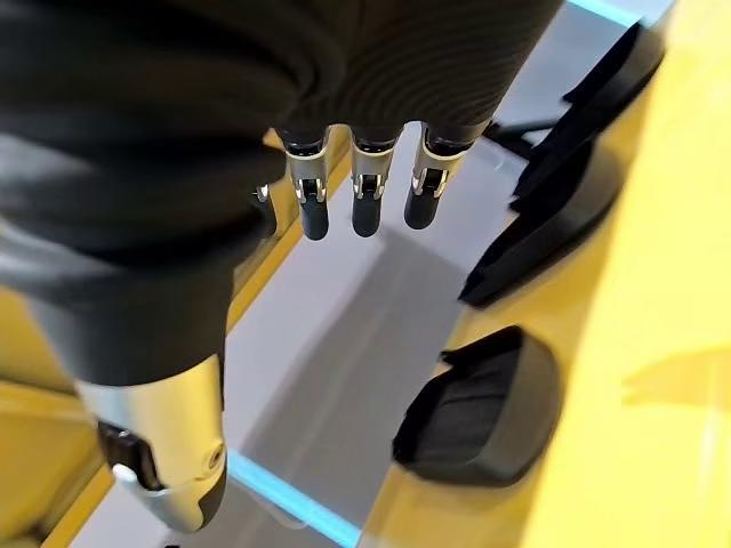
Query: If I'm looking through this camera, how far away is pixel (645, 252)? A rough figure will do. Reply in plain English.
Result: 27 centimeters or so.
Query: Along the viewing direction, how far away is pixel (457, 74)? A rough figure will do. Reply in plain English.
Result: 7 centimeters or so.
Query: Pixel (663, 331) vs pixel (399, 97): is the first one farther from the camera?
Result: Yes
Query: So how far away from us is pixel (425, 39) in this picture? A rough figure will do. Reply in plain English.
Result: Its depth is about 6 centimeters.
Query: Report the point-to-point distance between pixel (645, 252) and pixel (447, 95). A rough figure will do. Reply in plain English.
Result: Straight line: 27 centimeters.
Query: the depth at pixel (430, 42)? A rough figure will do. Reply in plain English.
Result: That's 6 centimeters.
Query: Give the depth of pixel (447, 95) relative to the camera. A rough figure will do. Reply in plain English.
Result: That's 8 centimeters.
